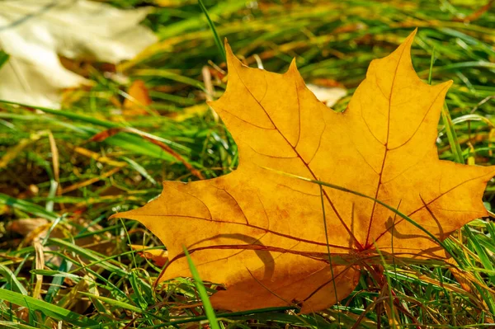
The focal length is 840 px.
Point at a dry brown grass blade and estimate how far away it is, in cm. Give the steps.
Pixel: (150, 139)
Edge pixels: (98, 133), (204, 176)
Size in the image = √((204 − 98)² + (176 − 133)²) = 114 px
True size ≈ 5.7 cm
Distance from the camera = focal length × true size ÷ size in the image = 840 × 5.7 ÷ 114 = 42.0 cm
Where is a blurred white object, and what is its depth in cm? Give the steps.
Pixel: (327, 93)
Edge pixels: (308, 88), (345, 95)
Size in the image = √((345 − 308)² + (95 − 88)²) = 38 px
True size ≈ 2.2 cm
Distance from the camera = focal length × true size ÷ size in the image = 840 × 2.2 ÷ 38 = 48.6 cm
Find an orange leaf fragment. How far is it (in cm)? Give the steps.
Pixel: (152, 254)
Edge pixels: (129, 246), (167, 260)
Size in the image = √((167 − 129)² + (260 − 246)²) = 40 px
True size ≈ 1.7 cm
Distance from the camera = focal length × true size ÷ size in the image = 840 × 1.7 ÷ 40 = 35.7 cm
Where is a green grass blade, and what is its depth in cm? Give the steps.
Pixel: (451, 135)
Edge pixels: (444, 105), (460, 162)
Size in the image = √((460 − 444)² + (162 − 105)²) = 59 px
True size ≈ 2.5 cm
Distance from the camera = focal length × true size ÷ size in the image = 840 × 2.5 ÷ 59 = 35.6 cm
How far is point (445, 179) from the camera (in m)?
0.298
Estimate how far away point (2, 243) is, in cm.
41.7
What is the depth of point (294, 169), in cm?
30.7
